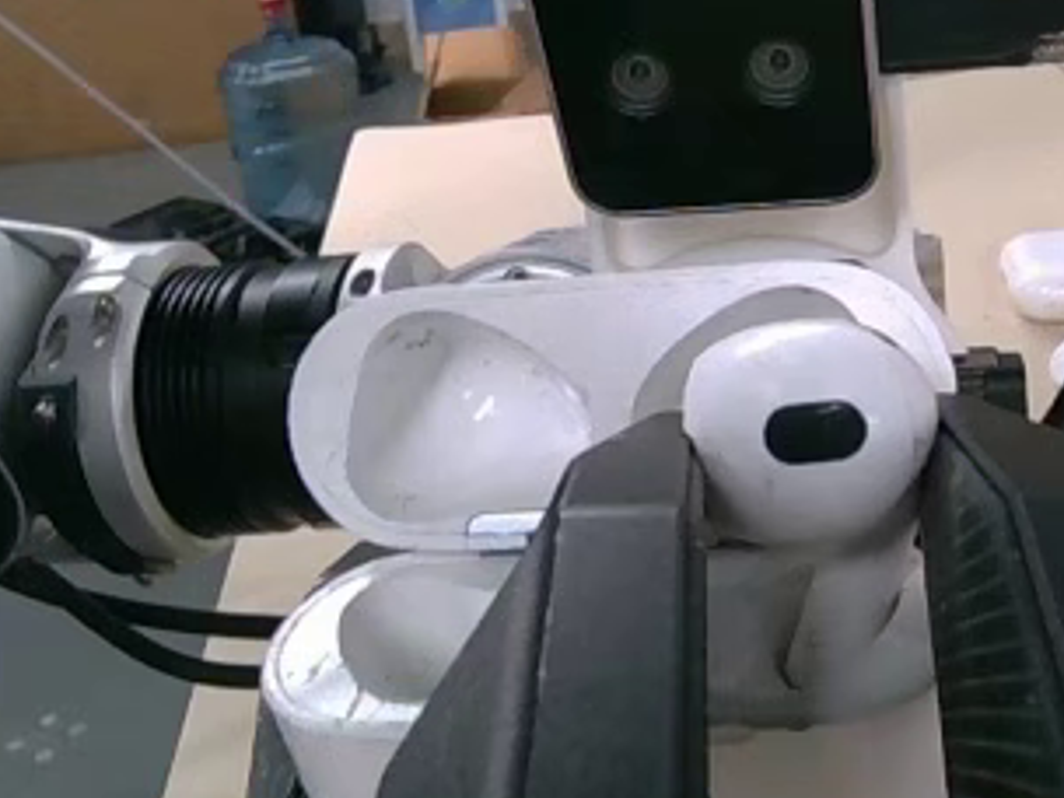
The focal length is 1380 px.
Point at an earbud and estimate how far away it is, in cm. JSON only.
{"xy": [803, 432], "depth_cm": 9.6}
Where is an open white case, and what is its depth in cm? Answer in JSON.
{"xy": [453, 418], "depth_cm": 14.7}
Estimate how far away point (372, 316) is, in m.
0.15
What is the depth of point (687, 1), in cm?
15.4
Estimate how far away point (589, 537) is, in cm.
7.8
